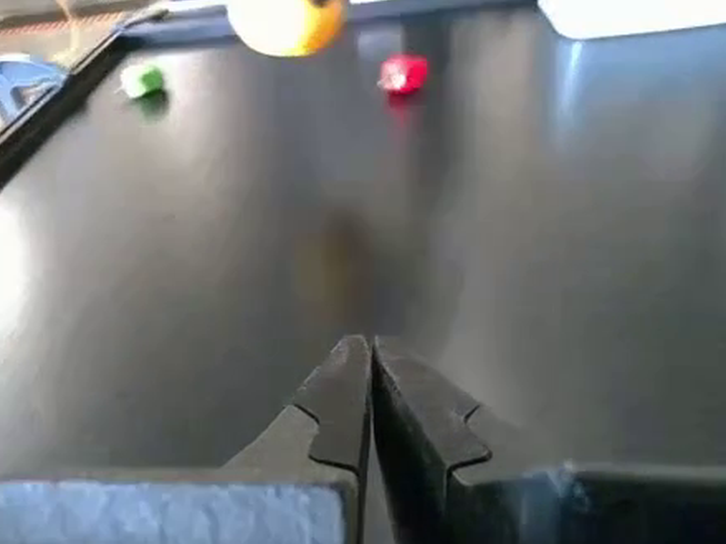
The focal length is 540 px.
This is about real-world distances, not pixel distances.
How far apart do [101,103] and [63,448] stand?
0.400 metres

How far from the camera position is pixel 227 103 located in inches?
18.60

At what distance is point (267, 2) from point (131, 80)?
0.260 metres

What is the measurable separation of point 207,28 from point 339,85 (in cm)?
25.7

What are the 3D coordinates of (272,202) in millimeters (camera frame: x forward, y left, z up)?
(344, 59, 45)

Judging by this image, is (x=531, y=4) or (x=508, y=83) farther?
(x=531, y=4)

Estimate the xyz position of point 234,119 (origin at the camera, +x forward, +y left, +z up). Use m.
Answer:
(0.444, 0.109, 0.128)

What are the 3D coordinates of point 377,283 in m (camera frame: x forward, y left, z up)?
(0.278, -0.007, -0.006)

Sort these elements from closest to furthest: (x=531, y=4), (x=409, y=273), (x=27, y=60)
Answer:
(x=409, y=273) < (x=27, y=60) < (x=531, y=4)

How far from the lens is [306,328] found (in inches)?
10.20

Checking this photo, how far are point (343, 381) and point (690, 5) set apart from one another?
53.0cm

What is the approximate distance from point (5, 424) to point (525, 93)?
0.401 metres

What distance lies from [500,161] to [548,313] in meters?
0.135

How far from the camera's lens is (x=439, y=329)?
0.251m

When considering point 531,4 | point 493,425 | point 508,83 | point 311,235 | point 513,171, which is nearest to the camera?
point 493,425

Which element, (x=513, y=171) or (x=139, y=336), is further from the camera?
(x=513, y=171)

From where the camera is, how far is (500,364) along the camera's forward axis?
23.3cm

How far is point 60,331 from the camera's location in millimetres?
273

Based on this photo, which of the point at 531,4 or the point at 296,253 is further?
the point at 531,4

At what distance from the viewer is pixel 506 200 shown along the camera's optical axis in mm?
320

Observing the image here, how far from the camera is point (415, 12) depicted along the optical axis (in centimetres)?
59.9

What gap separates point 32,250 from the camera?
33.2 centimetres

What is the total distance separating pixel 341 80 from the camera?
0.481m
